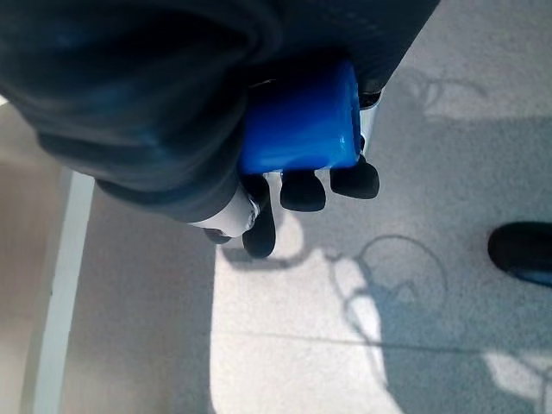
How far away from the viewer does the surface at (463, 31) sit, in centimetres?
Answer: Close to 41.2cm.
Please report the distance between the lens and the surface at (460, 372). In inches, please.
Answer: I'd say 14.0in.
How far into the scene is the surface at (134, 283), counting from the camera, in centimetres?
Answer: Roughly 60.8cm.
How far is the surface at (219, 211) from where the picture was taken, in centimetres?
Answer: 9.4cm.
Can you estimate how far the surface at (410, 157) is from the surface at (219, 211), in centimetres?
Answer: approx 41.6cm
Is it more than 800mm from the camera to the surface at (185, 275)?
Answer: Nope.
